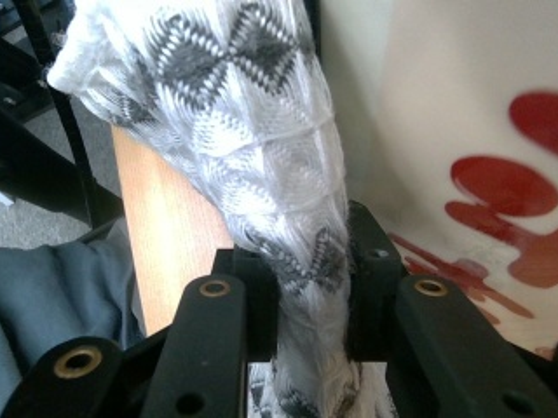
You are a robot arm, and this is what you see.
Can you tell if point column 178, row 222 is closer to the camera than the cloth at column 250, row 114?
No.
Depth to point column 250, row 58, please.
64 millimetres.
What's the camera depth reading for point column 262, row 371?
88 millimetres.
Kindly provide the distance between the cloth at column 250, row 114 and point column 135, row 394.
50 millimetres.
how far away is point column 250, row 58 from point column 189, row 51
10 millimetres.
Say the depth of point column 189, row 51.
64 millimetres.
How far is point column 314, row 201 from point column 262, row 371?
44 millimetres.
